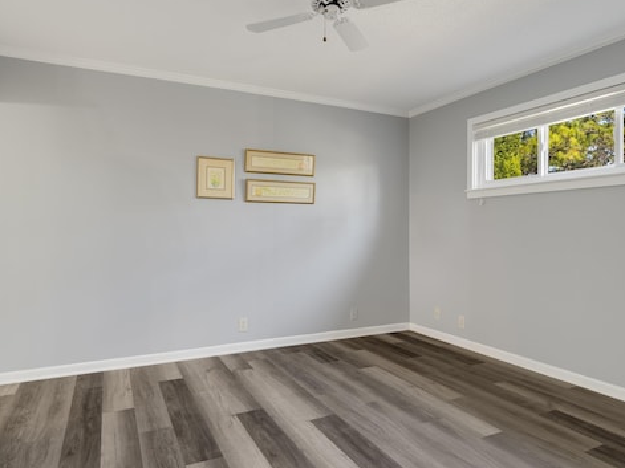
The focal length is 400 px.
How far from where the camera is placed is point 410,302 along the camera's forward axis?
4.74 meters

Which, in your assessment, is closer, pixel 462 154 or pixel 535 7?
pixel 535 7

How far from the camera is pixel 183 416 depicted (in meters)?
2.56

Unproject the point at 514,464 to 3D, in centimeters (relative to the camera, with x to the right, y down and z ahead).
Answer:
(103, 118, 205)

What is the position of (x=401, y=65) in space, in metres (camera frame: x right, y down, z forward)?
(0.77, -1.45, 3.36)

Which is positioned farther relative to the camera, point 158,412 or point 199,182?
point 199,182

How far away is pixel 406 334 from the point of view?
179 inches

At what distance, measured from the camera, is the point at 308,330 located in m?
4.21

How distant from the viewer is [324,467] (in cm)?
202

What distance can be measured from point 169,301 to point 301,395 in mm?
1506

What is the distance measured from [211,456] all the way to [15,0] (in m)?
2.93

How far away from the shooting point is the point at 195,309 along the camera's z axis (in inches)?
145

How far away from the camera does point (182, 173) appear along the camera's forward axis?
3627 millimetres

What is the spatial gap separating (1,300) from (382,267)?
355cm

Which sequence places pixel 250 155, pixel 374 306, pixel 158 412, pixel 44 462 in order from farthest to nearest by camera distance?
pixel 374 306 → pixel 250 155 → pixel 158 412 → pixel 44 462

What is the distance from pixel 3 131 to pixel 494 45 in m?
3.82

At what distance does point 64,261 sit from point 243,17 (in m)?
2.37

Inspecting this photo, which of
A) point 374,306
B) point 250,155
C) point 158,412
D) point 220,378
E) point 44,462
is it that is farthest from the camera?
point 374,306

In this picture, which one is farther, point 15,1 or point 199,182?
point 199,182

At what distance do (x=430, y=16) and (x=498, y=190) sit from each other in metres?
1.75

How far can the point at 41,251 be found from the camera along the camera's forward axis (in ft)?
10.5

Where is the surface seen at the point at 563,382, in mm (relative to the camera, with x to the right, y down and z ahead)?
(1959, 1158, 3110)

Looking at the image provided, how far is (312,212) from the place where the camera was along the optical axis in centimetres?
421
